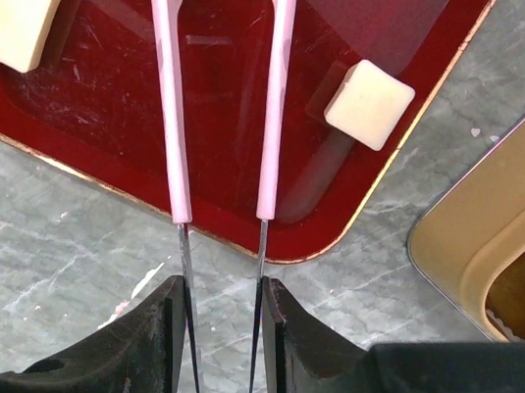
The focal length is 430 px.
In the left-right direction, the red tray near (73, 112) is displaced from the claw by 63mm to the left.
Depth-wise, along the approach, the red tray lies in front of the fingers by 68mm.
